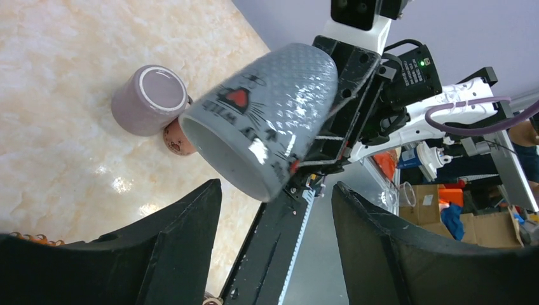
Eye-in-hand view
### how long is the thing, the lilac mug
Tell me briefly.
The estimate for the length of the lilac mug is 11.8 centimeters.

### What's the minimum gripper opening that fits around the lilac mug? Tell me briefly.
The width of the lilac mug is 7.9 centimeters.

